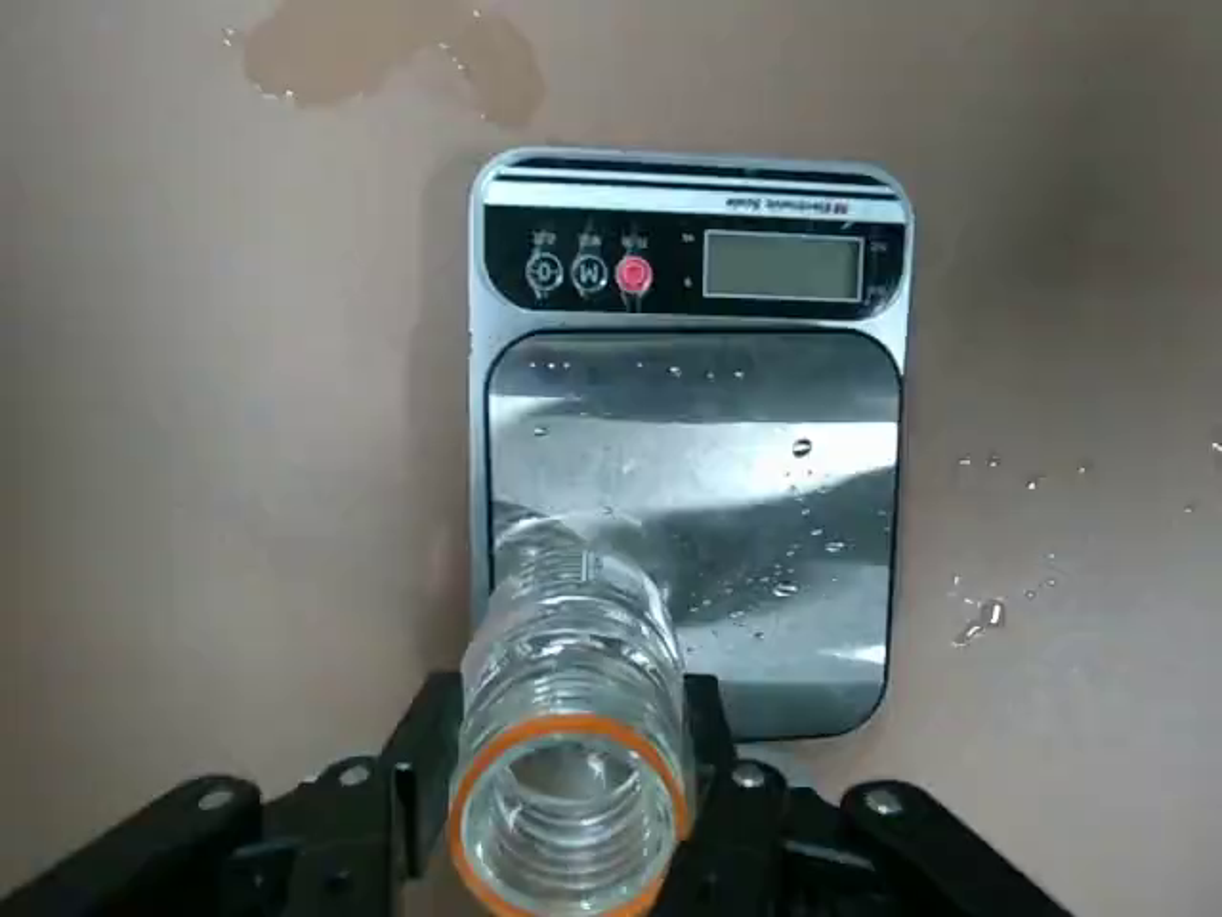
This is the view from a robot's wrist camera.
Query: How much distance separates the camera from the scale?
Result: It's roughly 240 mm from the lens.
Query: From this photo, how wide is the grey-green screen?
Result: Approximately 21 mm.
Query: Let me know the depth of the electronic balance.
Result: Looks like 244 mm.
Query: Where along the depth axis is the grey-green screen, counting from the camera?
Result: 244 mm.
